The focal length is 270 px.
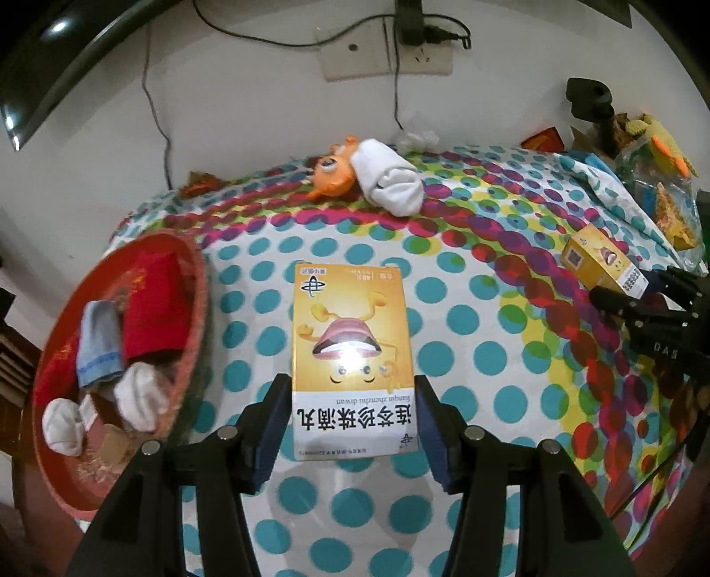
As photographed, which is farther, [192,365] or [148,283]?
[148,283]

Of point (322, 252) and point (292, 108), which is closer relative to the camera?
point (322, 252)

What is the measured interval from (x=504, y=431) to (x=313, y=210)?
258 mm

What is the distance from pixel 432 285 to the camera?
0.197 m

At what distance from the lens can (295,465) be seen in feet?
0.454

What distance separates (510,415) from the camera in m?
0.134

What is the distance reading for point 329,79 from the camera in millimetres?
256

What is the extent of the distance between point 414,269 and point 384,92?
259 mm

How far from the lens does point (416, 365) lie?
164 mm

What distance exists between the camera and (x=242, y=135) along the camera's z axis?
31.1 cm

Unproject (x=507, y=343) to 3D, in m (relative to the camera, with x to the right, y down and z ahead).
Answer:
(0.106, 0.025, 0.161)

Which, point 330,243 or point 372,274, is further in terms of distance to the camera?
point 330,243

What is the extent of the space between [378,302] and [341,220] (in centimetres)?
16.3

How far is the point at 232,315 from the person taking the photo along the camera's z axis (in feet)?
0.685

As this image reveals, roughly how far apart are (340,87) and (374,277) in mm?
307

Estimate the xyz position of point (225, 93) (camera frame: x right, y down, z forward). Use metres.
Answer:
(-0.167, -0.283, 0.252)

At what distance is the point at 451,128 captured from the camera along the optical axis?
31.1cm
